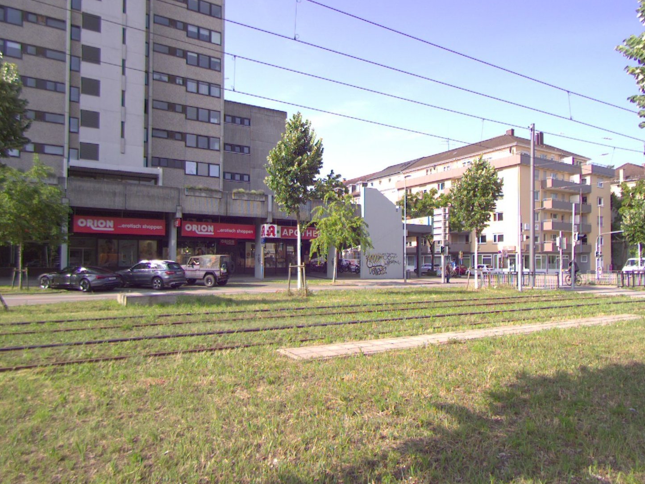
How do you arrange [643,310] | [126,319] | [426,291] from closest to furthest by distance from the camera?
[126,319], [643,310], [426,291]

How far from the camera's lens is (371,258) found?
41.5 m

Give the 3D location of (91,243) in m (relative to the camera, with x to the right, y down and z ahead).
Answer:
(-20.33, 0.13, 38.55)

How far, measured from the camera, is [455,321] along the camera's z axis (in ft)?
30.6

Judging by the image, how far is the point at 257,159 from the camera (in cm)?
5779

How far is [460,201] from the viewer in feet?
72.3

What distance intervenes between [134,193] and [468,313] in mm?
26223

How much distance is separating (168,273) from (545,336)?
22351 mm

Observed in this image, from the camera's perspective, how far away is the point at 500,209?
60055 mm

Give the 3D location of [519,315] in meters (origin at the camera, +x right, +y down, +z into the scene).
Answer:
(4.66, 1.68, 10.41)

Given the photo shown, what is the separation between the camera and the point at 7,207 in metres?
22.3

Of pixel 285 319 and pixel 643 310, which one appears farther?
pixel 643 310

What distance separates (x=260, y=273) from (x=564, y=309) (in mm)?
27301

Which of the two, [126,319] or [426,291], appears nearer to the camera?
[126,319]

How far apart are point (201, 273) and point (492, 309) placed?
67.8 feet

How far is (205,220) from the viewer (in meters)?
34.7

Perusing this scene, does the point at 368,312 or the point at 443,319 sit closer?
the point at 443,319

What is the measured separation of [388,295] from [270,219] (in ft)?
95.2

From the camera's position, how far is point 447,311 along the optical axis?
11.2m

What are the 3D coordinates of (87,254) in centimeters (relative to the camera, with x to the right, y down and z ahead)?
(-2186, 114, 4086)

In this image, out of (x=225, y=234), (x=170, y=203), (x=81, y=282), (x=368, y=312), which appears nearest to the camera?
(x=368, y=312)

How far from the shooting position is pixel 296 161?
17260mm

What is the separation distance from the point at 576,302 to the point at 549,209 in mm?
53075
